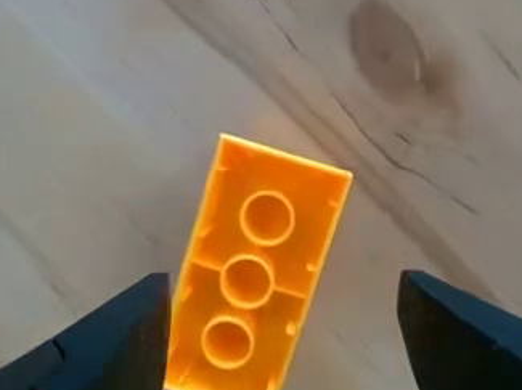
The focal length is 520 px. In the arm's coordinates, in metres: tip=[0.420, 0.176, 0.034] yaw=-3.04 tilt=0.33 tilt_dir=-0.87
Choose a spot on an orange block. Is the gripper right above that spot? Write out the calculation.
Orange block: pixel (252, 281)
Spot straight below the gripper: (294, 279)
Offset right in the image ≈ -0.010 m
Offset up in the image ≈ 0.000 m
Image right, in the arm's axes = (cos(yaw), sin(yaw)) = (cos(-3.04), sin(-3.04)) = (-0.995, -0.101)
Image up, in the arm's axes = (-sin(yaw), cos(yaw)) = (0.101, -0.995)
Move = offset right × image right + offset up × image up = -0.010 × (-0.995, -0.101) + 0.000 × (0.101, -0.995) = (0.010, 0.001) m
Goal = tip + move = (0.420, 0.176) + (0.010, 0.001) = (0.430, 0.177) m
Length of the move = √(0.010² + 0.001²) = 0.010 m
Lined up (within 0.02 m)? 0.010 < 0.02, so yes
